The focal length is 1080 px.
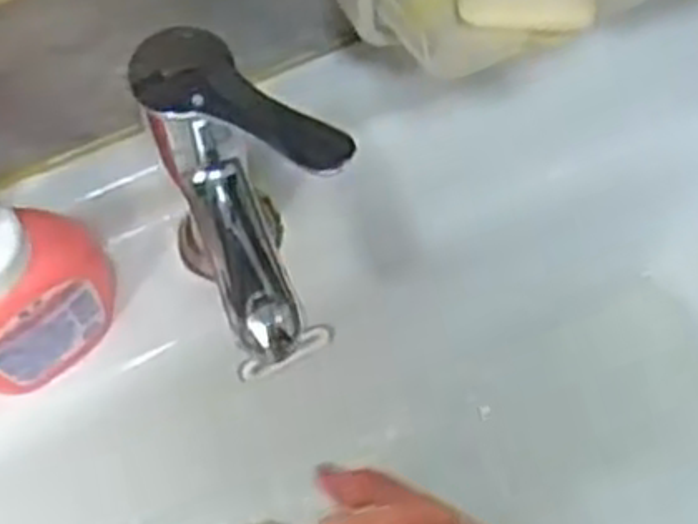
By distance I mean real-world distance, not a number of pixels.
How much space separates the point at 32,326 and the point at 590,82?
1.140 ft

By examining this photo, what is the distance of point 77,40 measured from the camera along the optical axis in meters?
0.510

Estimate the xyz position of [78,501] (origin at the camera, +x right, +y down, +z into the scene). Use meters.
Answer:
(-0.153, 0.136, 0.636)

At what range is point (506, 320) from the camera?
67.2 cm

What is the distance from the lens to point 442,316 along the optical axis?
2.166 feet

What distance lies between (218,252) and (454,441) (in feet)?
0.821

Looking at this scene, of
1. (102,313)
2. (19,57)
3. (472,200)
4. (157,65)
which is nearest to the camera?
(157,65)

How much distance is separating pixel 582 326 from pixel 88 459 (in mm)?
305

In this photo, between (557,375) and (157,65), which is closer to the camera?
(157,65)

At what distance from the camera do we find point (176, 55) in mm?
438

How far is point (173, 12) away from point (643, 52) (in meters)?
0.286

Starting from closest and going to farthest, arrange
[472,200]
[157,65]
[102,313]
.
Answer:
[157,65]
[102,313]
[472,200]

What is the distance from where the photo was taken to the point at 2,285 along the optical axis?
0.489 meters

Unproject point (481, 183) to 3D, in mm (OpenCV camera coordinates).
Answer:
(80, -47, 652)

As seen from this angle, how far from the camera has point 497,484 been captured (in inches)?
26.43

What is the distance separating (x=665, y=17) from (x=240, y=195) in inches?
12.00

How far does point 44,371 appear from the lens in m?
0.557

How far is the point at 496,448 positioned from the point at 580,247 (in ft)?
0.446

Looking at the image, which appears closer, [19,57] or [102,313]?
[19,57]

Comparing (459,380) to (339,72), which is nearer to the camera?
(339,72)

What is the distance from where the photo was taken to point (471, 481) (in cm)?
66.8

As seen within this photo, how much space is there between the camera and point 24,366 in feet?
1.761

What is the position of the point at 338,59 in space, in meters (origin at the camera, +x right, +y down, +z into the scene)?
(-0.006, -0.111, 0.590)
